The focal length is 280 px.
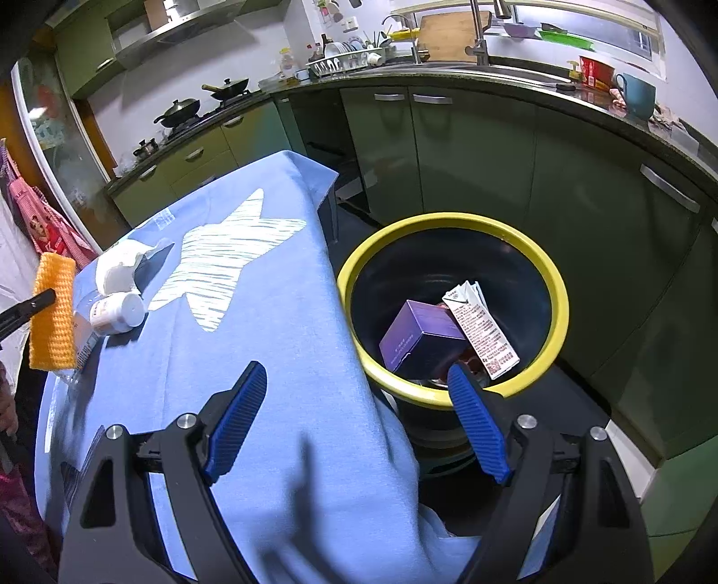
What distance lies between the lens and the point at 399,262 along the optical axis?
1.105 feet

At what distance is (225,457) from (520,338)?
1.094ft

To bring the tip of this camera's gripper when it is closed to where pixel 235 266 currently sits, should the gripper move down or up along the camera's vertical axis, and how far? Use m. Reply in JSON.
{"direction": "up", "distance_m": 0.065}

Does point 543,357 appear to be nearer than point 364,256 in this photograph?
Yes

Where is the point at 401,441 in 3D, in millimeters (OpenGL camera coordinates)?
(26, -85, -141)

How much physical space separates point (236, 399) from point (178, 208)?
470 millimetres

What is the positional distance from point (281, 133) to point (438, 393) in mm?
1941

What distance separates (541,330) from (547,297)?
0.03 meters

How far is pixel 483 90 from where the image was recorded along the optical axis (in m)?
0.45

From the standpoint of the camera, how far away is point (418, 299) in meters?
0.37

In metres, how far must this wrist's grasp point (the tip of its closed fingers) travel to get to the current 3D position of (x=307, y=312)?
0.09

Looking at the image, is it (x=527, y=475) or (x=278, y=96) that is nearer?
(x=527, y=475)

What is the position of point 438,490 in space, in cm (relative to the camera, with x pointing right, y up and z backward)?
(22.9, -54.6, -60.0)

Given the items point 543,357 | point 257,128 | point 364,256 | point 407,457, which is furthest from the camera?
point 257,128

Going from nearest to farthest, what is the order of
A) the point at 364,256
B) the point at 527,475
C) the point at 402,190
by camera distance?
the point at 527,475 < the point at 364,256 < the point at 402,190

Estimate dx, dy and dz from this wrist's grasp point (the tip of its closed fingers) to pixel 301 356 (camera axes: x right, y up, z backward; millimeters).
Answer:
(-38, -5, -51)

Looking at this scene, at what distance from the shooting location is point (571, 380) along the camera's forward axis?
0.69m

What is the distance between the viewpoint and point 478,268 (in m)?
0.33

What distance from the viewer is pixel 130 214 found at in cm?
131.9

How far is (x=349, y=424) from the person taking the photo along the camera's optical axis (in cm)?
14.3

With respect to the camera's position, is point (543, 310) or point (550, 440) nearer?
point (550, 440)

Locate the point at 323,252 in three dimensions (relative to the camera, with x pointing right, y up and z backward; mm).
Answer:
(-30, 37, -248)

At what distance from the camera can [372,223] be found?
1422 millimetres

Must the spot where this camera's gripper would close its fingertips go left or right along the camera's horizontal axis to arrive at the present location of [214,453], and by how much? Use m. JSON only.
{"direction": "left", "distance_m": 0.041}

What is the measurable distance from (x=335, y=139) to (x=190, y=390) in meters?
1.29

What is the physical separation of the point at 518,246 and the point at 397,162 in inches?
30.12

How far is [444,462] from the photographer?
454 millimetres
